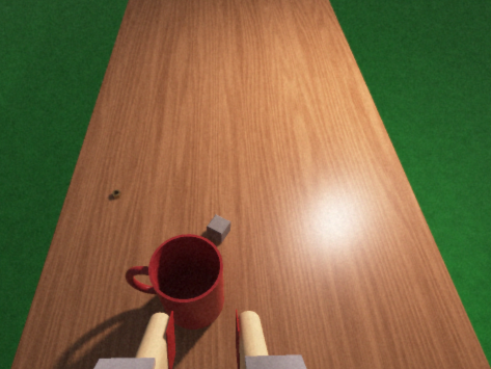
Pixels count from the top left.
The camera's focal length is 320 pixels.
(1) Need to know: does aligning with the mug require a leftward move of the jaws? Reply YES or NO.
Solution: YES
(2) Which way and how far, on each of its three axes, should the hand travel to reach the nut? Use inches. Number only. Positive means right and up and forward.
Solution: (-6.1, 0.3, 14.3)
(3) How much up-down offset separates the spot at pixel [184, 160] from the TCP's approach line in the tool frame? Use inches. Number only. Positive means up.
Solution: 2.4
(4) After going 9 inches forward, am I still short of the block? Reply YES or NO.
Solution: YES
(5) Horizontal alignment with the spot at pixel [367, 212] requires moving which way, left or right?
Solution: right
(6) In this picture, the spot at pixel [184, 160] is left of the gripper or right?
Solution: left
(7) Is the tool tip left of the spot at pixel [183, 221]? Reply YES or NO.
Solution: NO
